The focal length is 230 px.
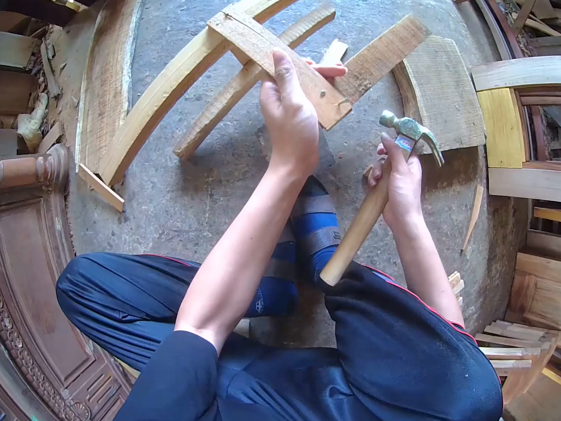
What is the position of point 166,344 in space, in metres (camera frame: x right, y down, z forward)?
(-0.138, 0.159, 0.215)

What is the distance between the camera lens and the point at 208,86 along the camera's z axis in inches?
18.90

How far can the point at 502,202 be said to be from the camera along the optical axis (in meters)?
0.552

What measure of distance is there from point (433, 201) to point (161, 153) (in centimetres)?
72.4

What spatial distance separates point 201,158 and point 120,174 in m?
0.241

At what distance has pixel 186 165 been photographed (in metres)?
0.498

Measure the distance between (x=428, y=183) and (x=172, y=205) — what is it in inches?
26.21

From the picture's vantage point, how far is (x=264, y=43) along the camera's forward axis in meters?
0.212

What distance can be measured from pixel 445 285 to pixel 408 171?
0.174 m

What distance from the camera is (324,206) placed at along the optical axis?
487 millimetres

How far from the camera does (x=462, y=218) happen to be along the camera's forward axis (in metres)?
0.551

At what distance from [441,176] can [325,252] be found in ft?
1.369

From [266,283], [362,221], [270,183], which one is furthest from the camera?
[266,283]

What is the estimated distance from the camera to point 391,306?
21.3cm

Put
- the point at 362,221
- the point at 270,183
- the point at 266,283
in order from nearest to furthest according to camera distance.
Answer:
the point at 270,183
the point at 362,221
the point at 266,283

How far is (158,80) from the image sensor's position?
238mm

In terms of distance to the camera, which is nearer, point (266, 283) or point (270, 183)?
point (270, 183)

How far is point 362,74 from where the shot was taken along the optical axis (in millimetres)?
220

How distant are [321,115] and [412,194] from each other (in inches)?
6.47

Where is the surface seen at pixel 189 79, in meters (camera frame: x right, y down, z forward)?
(-0.119, -0.170, 0.246)

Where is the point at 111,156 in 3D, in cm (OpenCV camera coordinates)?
(-24.7, -7.9, 26.4)
